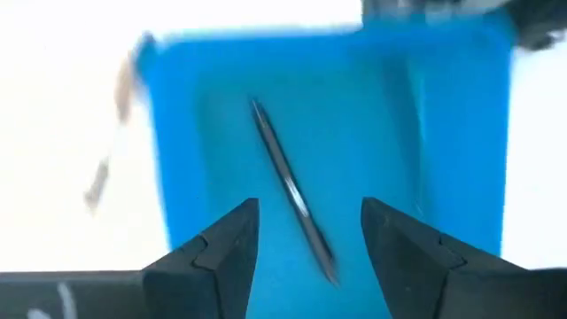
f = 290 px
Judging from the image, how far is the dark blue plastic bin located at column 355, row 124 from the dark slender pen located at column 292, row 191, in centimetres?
6.8
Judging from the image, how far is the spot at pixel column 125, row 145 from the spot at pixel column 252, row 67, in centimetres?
10.2
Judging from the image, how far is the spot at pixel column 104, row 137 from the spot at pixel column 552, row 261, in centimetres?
37.6
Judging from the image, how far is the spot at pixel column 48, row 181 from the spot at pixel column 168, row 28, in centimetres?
13.1
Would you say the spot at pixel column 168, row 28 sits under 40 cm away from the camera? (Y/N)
Y.
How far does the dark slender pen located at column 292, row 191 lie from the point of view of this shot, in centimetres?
20.9
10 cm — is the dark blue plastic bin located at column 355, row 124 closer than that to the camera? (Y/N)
N.
